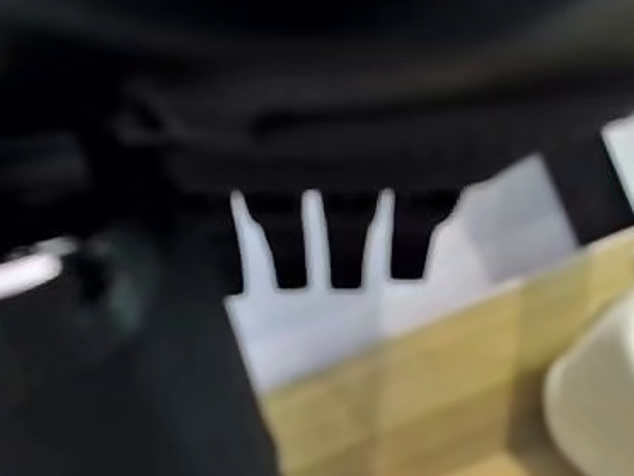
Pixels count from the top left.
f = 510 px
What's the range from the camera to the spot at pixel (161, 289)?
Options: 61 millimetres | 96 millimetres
61 millimetres
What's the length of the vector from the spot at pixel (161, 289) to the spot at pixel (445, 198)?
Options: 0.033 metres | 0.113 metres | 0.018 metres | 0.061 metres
0.061 metres
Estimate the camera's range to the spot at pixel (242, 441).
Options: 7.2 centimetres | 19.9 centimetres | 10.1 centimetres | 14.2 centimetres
7.2 centimetres
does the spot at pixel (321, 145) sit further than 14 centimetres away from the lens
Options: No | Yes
No
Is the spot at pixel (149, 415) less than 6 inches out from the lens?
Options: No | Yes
Yes
